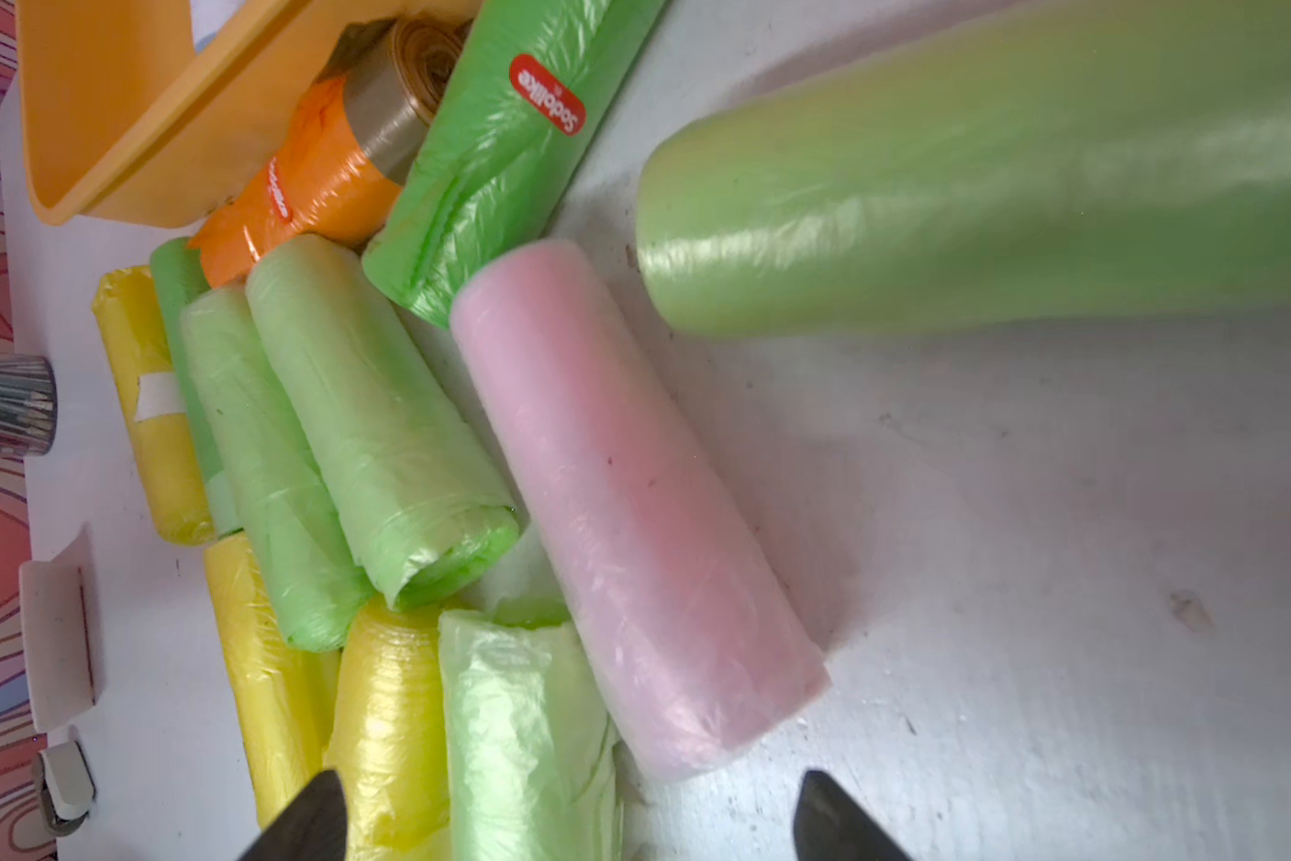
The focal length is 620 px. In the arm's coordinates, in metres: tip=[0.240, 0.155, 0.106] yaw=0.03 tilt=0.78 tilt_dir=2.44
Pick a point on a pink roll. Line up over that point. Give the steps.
Pink roll: pixel (705, 654)
Spot straight below the gripper: (709, 707)
Offset right in the picture ≈ -0.002 m
Offset up in the picture ≈ 0.010 m
Picture right, in the arm's axes = (cos(yaw), sin(yaw)) = (cos(0.03), sin(0.03)) = (1.000, 0.030)
Picture up, in the arm's axes = (-sin(yaw), cos(yaw)) = (-0.030, 1.000)
Move = offset right × picture right + offset up × picture up = -0.002 × (1.000, 0.030) + 0.010 × (-0.030, 1.000) = (-0.002, 0.010) m
Target = tip + move = (0.240, 0.155) + (-0.002, 0.010) = (0.238, 0.165) m
Length of the move = √((-0.002)² + 0.010²) = 0.010 m
Lined up already (within 0.02 m)? 0.010 < 0.02, so yes
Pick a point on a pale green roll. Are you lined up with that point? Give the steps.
Pale green roll: pixel (528, 723)
Spot straight below the gripper: (709, 707)
Offset right in the picture ≈ -0.055 m
Offset up in the picture ≈ -0.017 m
Picture right, in the arm's axes = (cos(yaw), sin(yaw)) = (cos(0.03), sin(0.03)) = (1.000, 0.030)
Picture up, in the arm's axes = (-sin(yaw), cos(yaw)) = (-0.030, 1.000)
Move = offset right × picture right + offset up × picture up = -0.055 × (1.000, 0.030) + (-0.017) × (-0.030, 1.000) = (-0.054, -0.019) m
Target = tip + move = (0.240, 0.155) + (-0.054, -0.019) = (0.186, 0.136) m
Length of the move = √((-0.054)² + (-0.019)²) = 0.057 m
Lined up (within 0.02 m)? 0.057 ≥ 0.02, so no
